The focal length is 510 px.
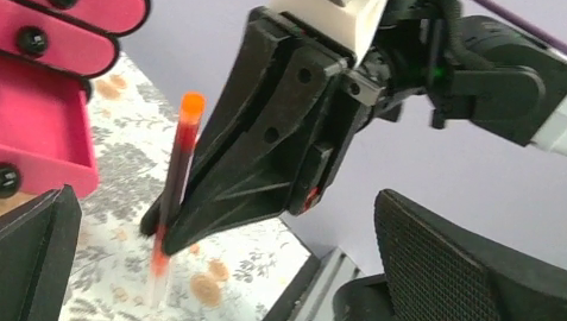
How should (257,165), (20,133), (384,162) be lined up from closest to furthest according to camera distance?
(257,165)
(20,133)
(384,162)

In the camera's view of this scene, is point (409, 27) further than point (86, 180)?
No

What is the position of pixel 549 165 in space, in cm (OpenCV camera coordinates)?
(34.2, 0.6, 70.0)

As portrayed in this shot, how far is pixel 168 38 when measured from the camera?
0.82 metres

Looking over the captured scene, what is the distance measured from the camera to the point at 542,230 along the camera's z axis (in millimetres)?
721

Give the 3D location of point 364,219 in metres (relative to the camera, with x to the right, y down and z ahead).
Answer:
(0.118, 0.087, 0.789)

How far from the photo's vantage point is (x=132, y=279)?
46.7 centimetres

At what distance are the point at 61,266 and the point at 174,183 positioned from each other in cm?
11.0

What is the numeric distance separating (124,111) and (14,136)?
0.20 metres

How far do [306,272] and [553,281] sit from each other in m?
0.63

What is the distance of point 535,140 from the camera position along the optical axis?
341mm

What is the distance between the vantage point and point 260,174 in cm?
27.5

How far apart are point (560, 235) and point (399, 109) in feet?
1.54

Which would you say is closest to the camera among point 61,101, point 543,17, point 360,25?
point 360,25

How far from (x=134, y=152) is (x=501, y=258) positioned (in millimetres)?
557

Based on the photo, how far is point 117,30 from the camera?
492mm

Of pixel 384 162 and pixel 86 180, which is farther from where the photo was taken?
pixel 384 162

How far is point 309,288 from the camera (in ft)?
2.22

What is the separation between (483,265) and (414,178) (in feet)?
2.24

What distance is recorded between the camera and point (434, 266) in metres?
0.11

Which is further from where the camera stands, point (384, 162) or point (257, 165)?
point (384, 162)

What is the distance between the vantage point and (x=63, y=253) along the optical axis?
0.13 m

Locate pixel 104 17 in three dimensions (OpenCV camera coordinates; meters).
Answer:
(-0.175, -0.139, 0.473)
